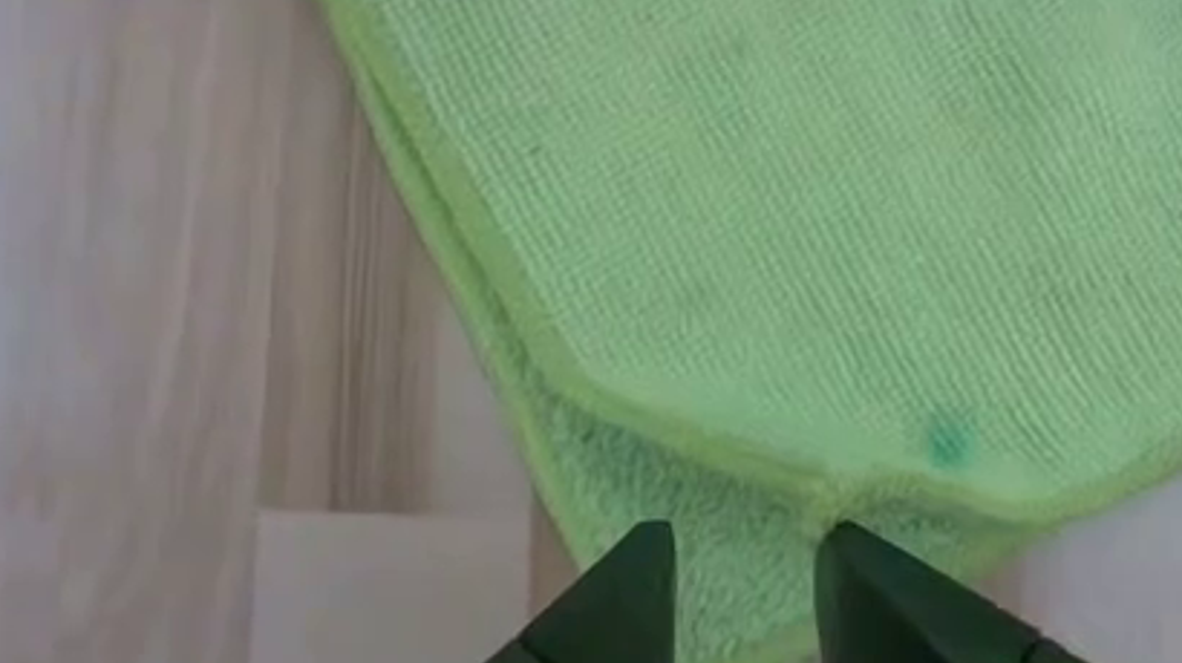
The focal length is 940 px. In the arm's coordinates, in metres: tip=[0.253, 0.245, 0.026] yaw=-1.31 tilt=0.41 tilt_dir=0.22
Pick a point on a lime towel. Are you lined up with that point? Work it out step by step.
Lime towel: pixel (949, 183)
Spot straight below the gripper: (716, 523)
Offset right in the picture ~ 0.037 m
Offset up in the picture ~ 0.054 m
Picture right, in the arm's axes = (cos(yaw), sin(yaw)) = (cos(-1.31), sin(-1.31)) = (0.258, -0.966)
Picture up, in the arm's axes = (-sin(yaw), cos(yaw)) = (0.966, 0.258)
Move = offset right * picture right + offset up * picture up = 0.037 * (0.258, -0.966) + 0.054 * (0.966, 0.258) = (0.062, -0.022) m
Target = tip + move = (0.253, 0.245) + (0.062, -0.022) = (0.315, 0.223) m
Length of the move = sqrt(0.062**2 + (-0.022)**2) = 0.066 m
Lined up (within 0.02 m)? 0.066 >= 0.02, so no
